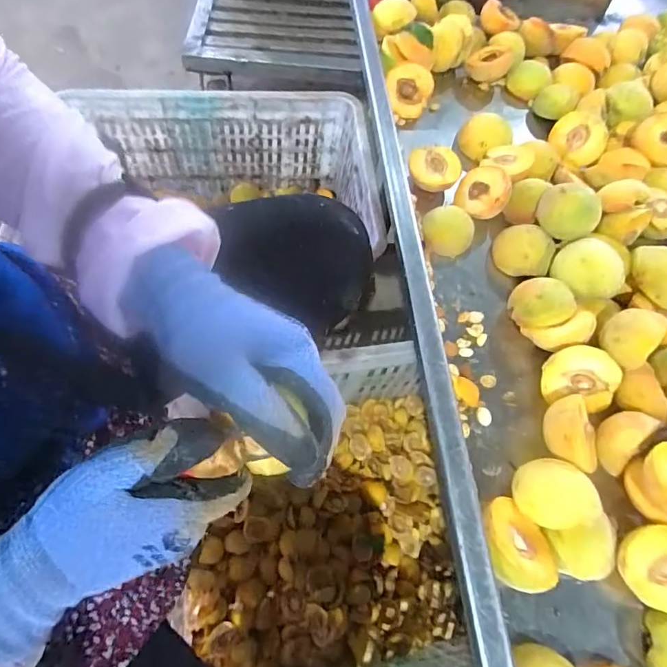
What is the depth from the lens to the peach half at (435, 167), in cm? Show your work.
Edges: (408, 169), (462, 169)
Physical size across the line of sight ≈ 6.2 cm
Size in pixels = 462 - 408 = 54 px
Focal length ≈ 470 px
Depth = focal length · physical size / size in pixels = 470 · 6.2 / 54 = 54.0 cm
